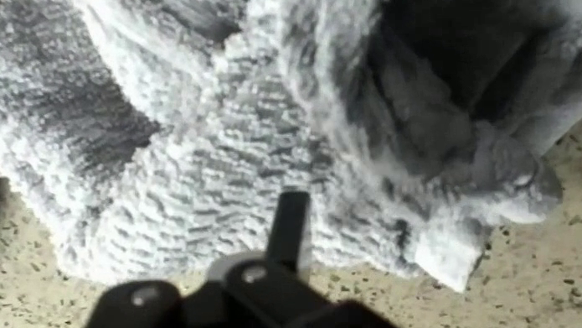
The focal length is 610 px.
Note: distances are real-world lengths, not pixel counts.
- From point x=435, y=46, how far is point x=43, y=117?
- 12.1 centimetres.
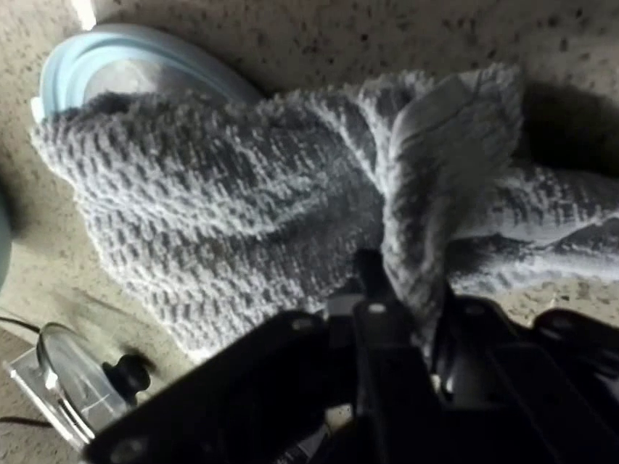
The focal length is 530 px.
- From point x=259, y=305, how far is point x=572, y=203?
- 10.2 centimetres.
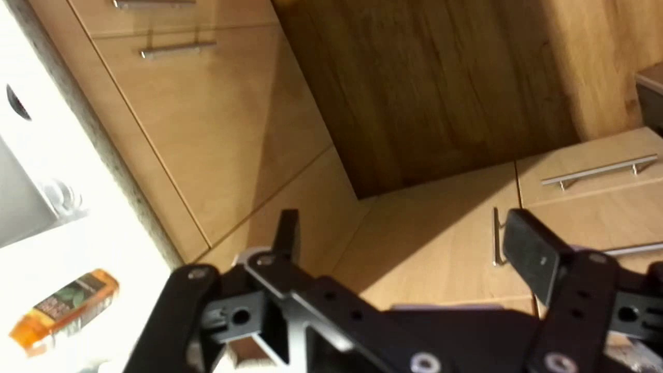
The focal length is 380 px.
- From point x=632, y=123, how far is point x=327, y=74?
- 92.3 centimetres.
